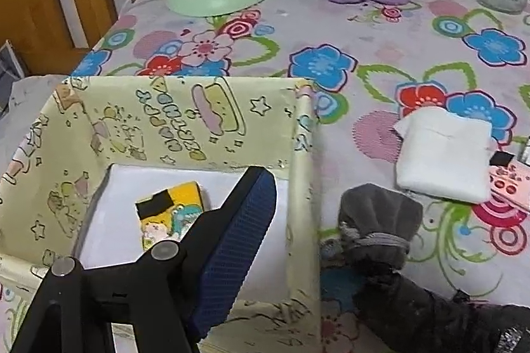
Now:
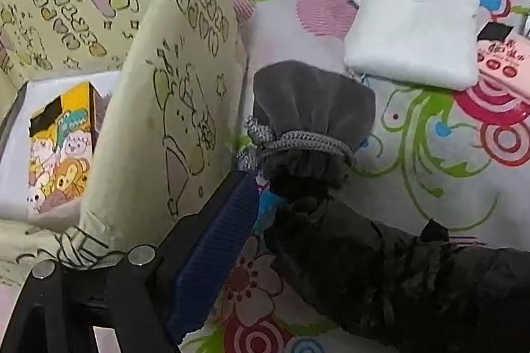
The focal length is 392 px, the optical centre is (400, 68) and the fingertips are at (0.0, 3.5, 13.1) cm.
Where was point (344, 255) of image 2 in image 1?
[411, 310]
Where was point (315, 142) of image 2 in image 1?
[390, 240]
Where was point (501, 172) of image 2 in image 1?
[504, 259]
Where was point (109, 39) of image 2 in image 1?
[211, 150]
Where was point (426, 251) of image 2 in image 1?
[459, 307]
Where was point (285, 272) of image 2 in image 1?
[370, 322]
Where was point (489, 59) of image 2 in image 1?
[497, 180]
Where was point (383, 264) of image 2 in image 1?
[435, 315]
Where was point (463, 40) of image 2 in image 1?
[479, 168]
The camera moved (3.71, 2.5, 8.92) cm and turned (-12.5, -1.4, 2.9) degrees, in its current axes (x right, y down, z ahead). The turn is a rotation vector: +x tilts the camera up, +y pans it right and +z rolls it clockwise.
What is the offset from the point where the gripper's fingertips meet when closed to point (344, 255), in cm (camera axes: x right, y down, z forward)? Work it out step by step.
Same point in image 1: (411, 310)
Lens distortion: too large to triangulate
Estimated depth ≈ 12.6 cm
Right of the camera ≈ -2.0 cm
Down from the camera ≈ 6.6 cm
Offset = (right, down, depth) - fingertips = (-2.0, 6.6, 12.6) - (0.0, 3.5, 13.1) = (-2.0, 3.1, -0.5) cm
Between the fingers? no
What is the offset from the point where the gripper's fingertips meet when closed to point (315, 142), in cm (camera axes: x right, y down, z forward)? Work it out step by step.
Same point in image 1: (390, 240)
Lens distortion: large, but it mostly cancels out here
Without the rotation = (390, 240) rotated by (12.5, 1.4, -2.9) degrees = (406, 146)
Shift in x = 406 - 315 = 91 px
Pixels from centre = 406 - 400 = 6 px
Depth = (focal length × move right - pixels from centre × move ahead) / shift = (392 × 3.71 - 6 × 8.92) / 91 = (1454.32 - 53.52) / 91 = 1400.8 / 91 = 15.4 cm
Right of the camera ≈ -3.5 cm
Down from the camera ≈ 3.0 cm
Offset = (right, down, depth) - fingertips = (-3.5, 3.0, 15.4) - (0.0, 3.5, 13.1) = (-3.5, -0.5, 2.3) cm
Between the fingers? no
